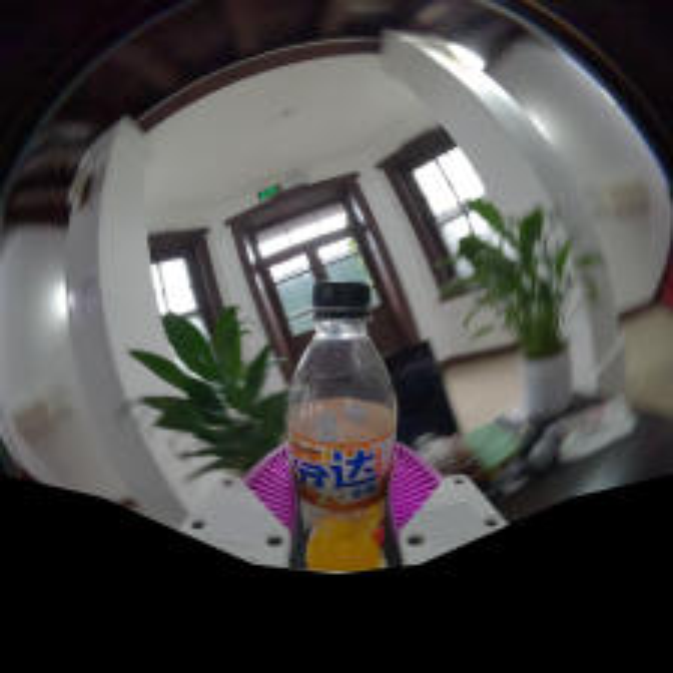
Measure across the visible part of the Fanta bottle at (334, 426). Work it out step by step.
True size ≈ 4.4 cm
Opposite edges: (289, 426), (395, 426)
Size in pixels = 395 - 289 = 106 px
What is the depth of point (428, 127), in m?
2.527
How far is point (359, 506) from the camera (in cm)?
10.2
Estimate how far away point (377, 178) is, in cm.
330.7
